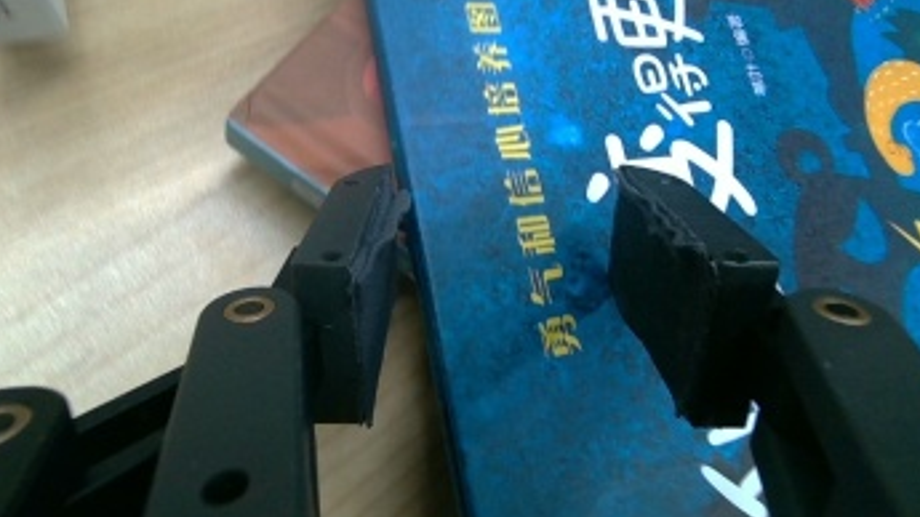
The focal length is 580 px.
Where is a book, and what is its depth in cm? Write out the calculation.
Location: (305, 126)
Endpoints: (286, 59), (384, 160)
Apparent size = √((384 - 286)² + (160 - 59)²) = 141 px
Actual size ≈ 2.7 cm
Distance = focal length · actual size / apparent size = 580 · 2.7 / 141 = 11.1 cm
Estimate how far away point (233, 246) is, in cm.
11.8
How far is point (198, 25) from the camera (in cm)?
13.1
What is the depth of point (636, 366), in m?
0.105
